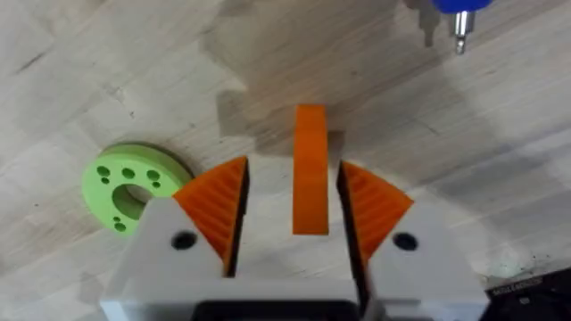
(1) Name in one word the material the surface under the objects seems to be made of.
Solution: Wood
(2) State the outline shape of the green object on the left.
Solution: Round, like a ring
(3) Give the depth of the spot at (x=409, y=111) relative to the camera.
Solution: around 23.5 cm
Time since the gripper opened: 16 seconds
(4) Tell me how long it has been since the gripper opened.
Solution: 16 seconds
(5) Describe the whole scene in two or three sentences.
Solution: A gripper with orange, ribbed fingertips is open around an upright orange bar on a pale surface with wood grain. A lime-green part with holes lies to the left, and part of a blue object with a metal tip shows at the top right. A dark object with some lettering is partly visible in the bottom right corner.
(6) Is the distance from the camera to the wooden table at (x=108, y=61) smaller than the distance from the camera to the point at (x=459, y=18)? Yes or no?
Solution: no
